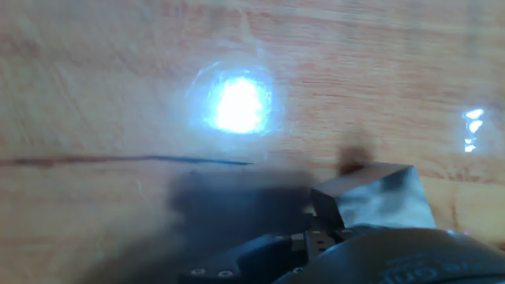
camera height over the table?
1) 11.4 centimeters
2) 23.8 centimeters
2
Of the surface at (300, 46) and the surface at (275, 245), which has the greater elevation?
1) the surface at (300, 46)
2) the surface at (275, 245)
2
